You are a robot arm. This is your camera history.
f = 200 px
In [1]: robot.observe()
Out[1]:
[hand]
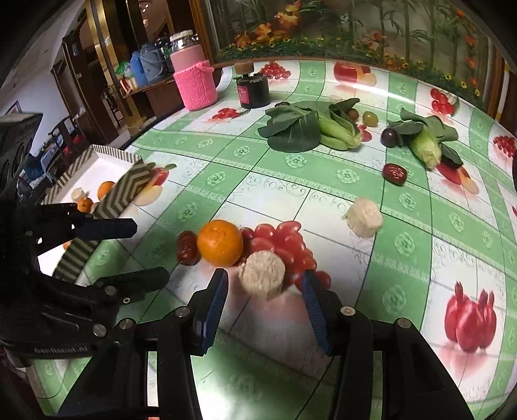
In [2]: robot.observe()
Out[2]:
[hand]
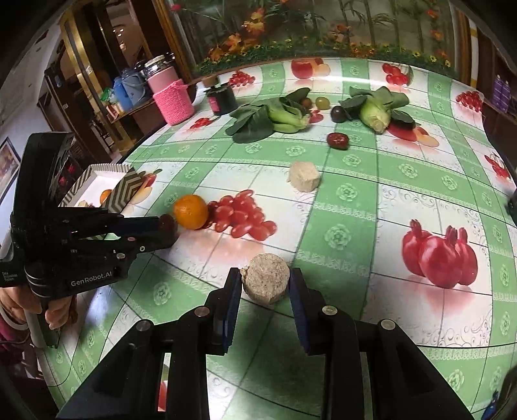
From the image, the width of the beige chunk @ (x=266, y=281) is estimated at 3 cm.
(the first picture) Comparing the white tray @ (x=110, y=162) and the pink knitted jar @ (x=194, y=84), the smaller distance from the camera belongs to the white tray.
